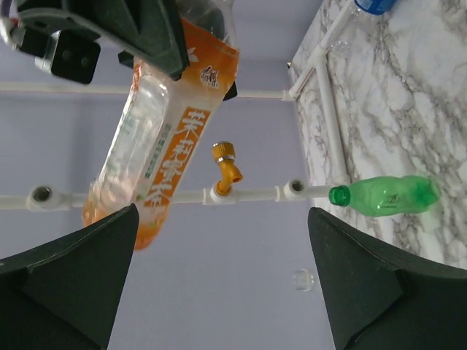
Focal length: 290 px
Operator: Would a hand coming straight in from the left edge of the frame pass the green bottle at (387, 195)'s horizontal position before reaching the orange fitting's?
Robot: no
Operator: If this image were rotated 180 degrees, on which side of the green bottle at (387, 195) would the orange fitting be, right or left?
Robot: right
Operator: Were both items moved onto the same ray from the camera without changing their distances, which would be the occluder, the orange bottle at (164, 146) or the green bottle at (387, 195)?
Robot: the orange bottle
